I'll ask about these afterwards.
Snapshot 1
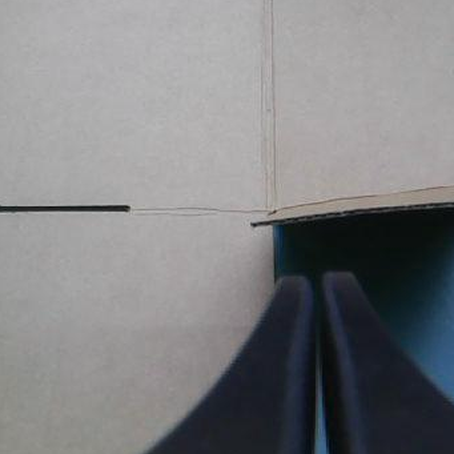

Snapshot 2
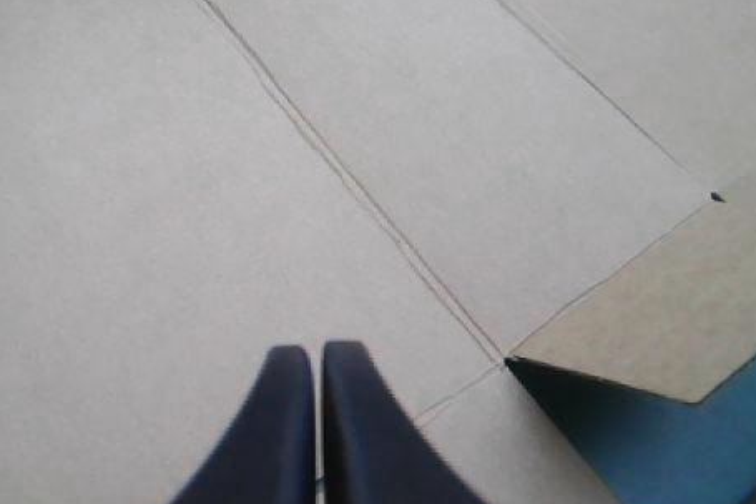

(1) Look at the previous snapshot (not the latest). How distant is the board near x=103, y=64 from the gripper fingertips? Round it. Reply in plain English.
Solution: The board near x=103, y=64 lies roughly 9 inches from the fingertips.
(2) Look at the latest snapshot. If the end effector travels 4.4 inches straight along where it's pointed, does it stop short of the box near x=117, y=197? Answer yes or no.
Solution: Yes.
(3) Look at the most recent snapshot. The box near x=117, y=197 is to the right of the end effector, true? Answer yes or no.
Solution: No.
